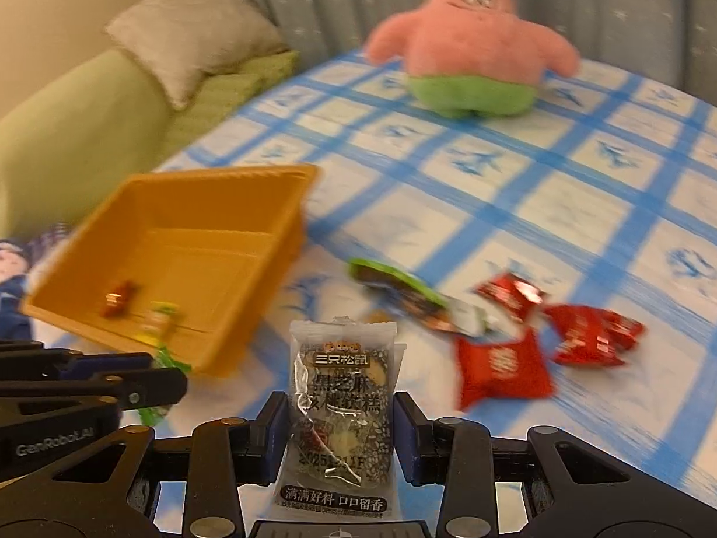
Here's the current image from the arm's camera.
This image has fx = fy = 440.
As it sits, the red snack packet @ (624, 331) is 0.021 m tall.
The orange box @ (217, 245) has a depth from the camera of 0.444 m.
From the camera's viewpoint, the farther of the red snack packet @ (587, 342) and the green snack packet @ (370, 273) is the green snack packet.
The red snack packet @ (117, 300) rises 0.020 m from the table.
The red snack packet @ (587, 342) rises 0.032 m from the table.
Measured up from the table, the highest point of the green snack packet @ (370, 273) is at 0.036 m.
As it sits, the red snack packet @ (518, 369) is 0.029 m tall.
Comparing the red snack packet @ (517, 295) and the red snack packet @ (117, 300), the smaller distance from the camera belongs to the red snack packet @ (517, 295).
